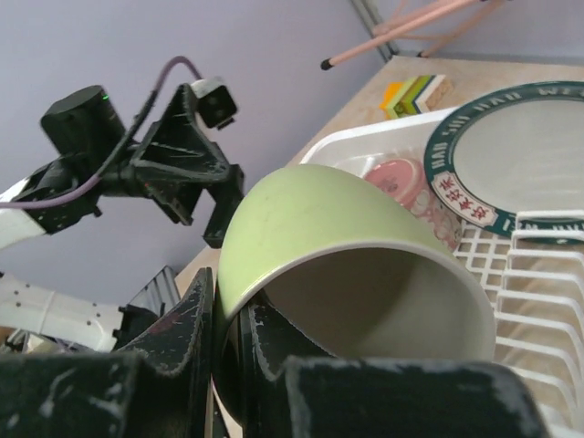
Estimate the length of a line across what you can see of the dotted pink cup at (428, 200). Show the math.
Real size ~ 11.8 cm
Opposite edges: (383, 163), (460, 226)
Apparent size = sqrt((460 - 383)**2 + (226 - 163)**2) = 99 px
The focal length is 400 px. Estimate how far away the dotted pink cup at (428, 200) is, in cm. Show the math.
Distance = focal length * real size / apparent size = 400 * 11.8 / 99 = 47.7 cm
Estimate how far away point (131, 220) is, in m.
0.891
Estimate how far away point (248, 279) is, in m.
0.102
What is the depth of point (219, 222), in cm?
40.4
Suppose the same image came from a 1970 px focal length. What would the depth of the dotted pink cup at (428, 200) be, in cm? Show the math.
Distance = focal length * real size / apparent size = 1970 * 11.8 / 99 = 234.8 cm
